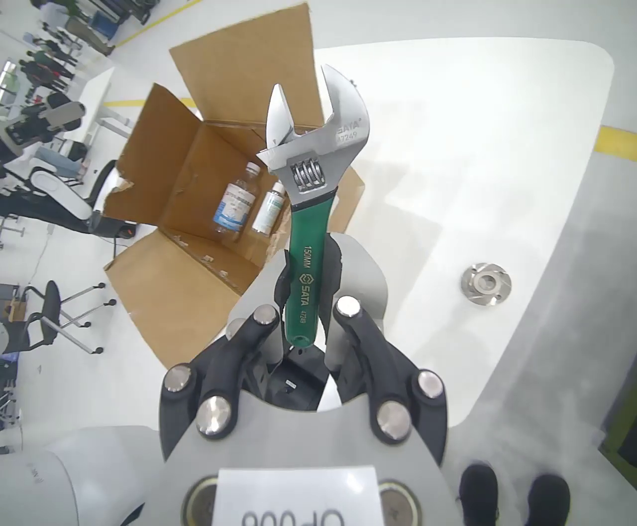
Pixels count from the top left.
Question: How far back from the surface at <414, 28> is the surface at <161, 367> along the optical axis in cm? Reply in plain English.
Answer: Measured from the camera, the surface at <161, 367> sits behind the surface at <414, 28> by 39.6 centimeters.

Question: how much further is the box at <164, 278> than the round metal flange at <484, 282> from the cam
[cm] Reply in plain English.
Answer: The distance from the camera to the box at <164, 278> exceeds that to the round metal flange at <484, 282> by 6.6 centimeters.

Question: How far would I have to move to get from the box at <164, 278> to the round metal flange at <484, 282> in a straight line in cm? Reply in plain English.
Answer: In the real scene, the box at <164, 278> and the round metal flange at <484, 282> are separated by 45.2 centimeters, point to point.

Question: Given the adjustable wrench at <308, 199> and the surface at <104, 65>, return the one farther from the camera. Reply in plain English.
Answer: In terms of distance to the camera, between the adjustable wrench at <308, 199> and the surface at <104, 65> the larger belongs to the surface at <104, 65>.

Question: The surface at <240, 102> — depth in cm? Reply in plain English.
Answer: Looking through the camera, the surface at <240, 102> is about 35.9 centimeters away.

